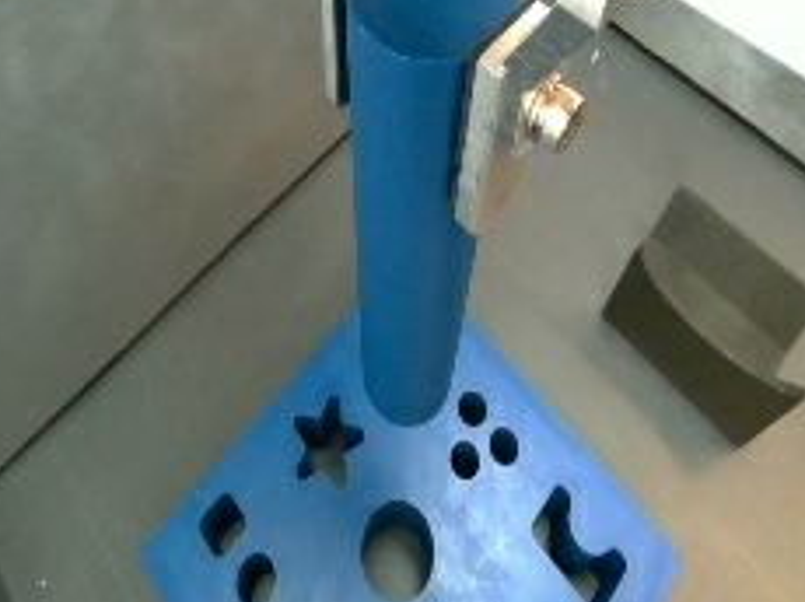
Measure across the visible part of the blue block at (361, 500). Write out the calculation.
Real size ≈ 26.7 cm
Endpoints: (187, 500), (631, 500)
Size in the image = 631 − 187 = 444 px
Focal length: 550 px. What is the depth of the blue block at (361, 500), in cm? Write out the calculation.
Distance from the camera = focal length × real size ÷ size in the image = 550 × 26.7 ÷ 444 = 33.1 cm
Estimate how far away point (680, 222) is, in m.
0.45
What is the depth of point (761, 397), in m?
0.35
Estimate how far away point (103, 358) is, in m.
0.41
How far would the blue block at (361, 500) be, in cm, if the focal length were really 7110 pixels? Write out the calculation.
Distance from the camera = focal length × real size ÷ size in the image = 7110 × 26.7 ÷ 444 = 427.6 cm
